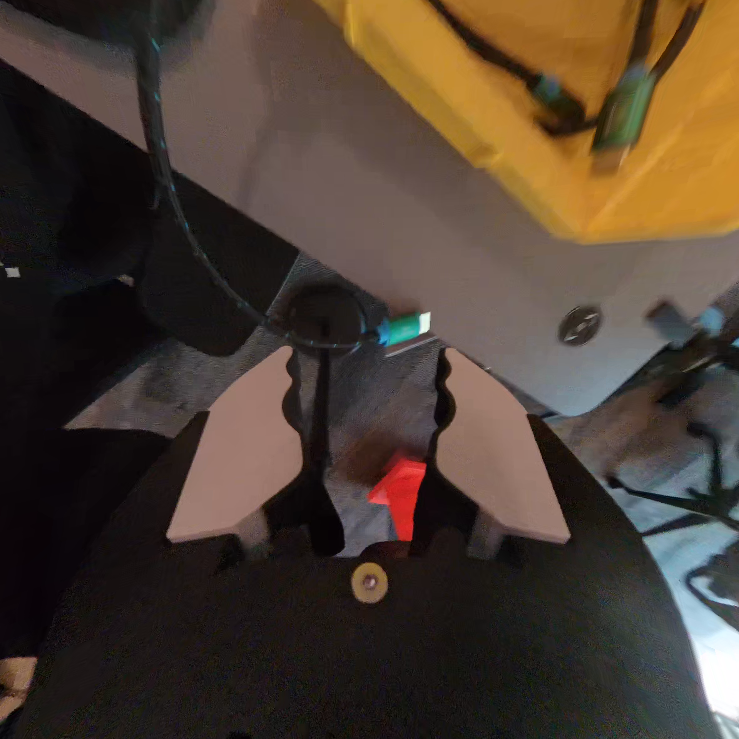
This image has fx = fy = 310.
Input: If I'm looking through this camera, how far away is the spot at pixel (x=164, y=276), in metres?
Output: 0.244 m
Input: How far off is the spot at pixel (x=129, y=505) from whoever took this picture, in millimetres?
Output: 65 mm
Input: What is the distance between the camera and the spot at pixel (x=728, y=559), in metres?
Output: 1.206 m
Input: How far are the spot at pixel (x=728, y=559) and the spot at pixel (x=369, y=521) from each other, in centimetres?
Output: 142.7 cm
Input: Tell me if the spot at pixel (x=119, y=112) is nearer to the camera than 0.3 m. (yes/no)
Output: Yes
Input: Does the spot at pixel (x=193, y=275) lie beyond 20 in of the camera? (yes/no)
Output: No
